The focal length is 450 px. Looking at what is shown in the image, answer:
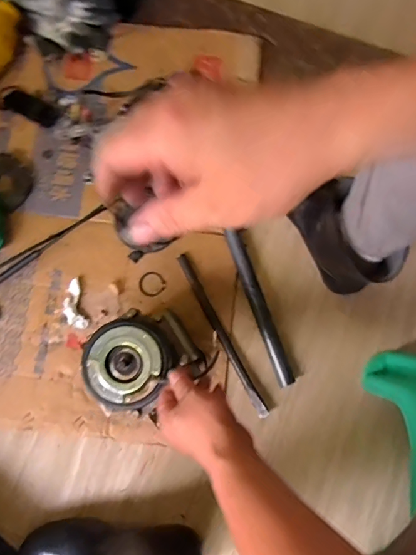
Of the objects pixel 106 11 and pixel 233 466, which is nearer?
pixel 233 466

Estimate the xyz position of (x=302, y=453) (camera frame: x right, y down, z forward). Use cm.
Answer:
(14.0, 26.1, 68.3)

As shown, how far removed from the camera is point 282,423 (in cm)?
68.8

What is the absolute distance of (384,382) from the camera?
641 millimetres

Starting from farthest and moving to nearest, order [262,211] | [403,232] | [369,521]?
1. [369,521]
2. [403,232]
3. [262,211]

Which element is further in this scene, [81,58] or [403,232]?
[81,58]

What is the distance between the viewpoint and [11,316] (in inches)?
27.64

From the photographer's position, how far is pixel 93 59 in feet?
2.548

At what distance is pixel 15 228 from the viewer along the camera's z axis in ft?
2.357

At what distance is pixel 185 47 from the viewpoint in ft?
2.512

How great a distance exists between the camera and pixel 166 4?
797 mm

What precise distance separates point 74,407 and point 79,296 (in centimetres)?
16.7

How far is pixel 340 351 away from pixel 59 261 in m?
0.472

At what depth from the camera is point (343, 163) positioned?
21.5 centimetres

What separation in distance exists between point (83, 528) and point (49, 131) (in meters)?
0.611

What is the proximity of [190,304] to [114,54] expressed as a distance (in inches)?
17.80

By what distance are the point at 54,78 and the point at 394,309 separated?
0.693 metres

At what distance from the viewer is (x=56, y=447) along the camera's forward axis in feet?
2.252

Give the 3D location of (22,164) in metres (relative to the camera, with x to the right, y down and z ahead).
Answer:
(-0.308, -0.188, 0.750)

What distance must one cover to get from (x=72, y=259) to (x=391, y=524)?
0.621 meters

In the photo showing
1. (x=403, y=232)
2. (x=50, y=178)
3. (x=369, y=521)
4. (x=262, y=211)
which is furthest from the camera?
(x=50, y=178)

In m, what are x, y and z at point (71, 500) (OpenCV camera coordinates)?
(-0.202, 0.329, 0.676)

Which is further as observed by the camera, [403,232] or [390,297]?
[390,297]
